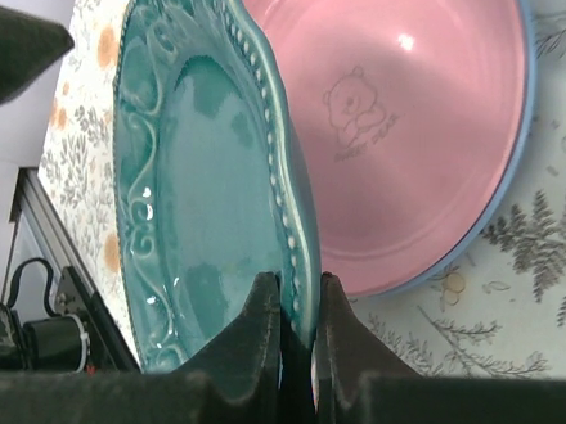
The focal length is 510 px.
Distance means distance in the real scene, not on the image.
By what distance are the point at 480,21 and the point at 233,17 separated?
13.1cm

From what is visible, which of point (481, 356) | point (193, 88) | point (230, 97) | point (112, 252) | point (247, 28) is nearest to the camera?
point (247, 28)

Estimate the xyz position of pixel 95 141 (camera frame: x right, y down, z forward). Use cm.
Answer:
(-20.6, -7.7, 56.6)

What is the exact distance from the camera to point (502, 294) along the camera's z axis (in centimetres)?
22.5

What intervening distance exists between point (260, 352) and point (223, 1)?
97 millimetres

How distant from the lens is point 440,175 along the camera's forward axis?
0.762 ft

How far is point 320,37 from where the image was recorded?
11.36 inches

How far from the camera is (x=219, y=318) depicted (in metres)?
0.208

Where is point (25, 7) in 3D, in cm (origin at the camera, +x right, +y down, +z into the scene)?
(-31.4, -25.0, 63.0)

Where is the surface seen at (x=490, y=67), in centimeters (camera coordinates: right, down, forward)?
(8.8, -6.1, 21.0)

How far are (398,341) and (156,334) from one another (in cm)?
12.5

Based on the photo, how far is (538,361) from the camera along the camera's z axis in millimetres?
212

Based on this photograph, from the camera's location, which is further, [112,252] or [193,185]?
[112,252]

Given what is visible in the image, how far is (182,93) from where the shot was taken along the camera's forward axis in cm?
21.1

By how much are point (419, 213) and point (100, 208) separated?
40.7 cm

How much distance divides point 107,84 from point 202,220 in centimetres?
38.9

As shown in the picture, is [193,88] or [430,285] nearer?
[193,88]

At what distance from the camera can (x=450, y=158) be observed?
22.8cm

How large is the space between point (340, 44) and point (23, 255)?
0.651m

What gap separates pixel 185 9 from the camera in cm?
17.3

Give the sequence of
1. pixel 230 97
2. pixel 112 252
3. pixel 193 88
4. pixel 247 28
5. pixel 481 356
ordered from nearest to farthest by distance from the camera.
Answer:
pixel 247 28, pixel 230 97, pixel 193 88, pixel 481 356, pixel 112 252

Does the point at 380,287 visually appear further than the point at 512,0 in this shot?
Yes

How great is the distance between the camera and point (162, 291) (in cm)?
25.5
